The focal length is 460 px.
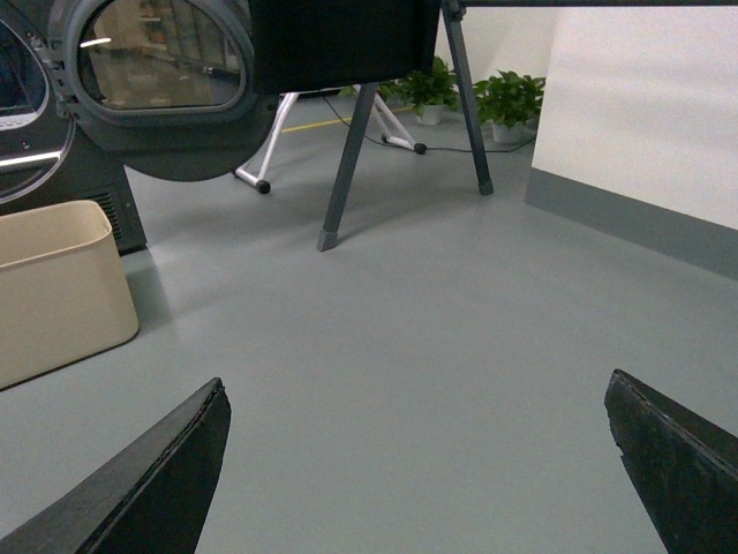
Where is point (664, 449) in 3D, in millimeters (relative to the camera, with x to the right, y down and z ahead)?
(52, 29, 80)

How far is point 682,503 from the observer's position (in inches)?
3.02

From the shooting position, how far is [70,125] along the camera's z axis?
3.507 feet

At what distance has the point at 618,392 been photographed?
9.4cm

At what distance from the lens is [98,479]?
0.237 feet

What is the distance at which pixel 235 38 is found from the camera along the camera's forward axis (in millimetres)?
1027

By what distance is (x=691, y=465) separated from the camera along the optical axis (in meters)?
0.07

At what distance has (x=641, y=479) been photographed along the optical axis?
8.6 cm

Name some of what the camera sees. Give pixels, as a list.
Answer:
- hamper [58, 290]
- hanger [347, 173]

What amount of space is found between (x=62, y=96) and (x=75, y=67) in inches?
2.96

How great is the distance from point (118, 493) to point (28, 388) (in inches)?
39.10

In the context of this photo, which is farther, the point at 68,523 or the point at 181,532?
the point at 181,532

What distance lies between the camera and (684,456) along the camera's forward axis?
7.7 centimetres

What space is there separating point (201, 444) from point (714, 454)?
8.6cm

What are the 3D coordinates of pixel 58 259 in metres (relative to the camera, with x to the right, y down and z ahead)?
(-0.562, -0.043, 0.821)

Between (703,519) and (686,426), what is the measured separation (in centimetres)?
1.4

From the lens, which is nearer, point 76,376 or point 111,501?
point 111,501
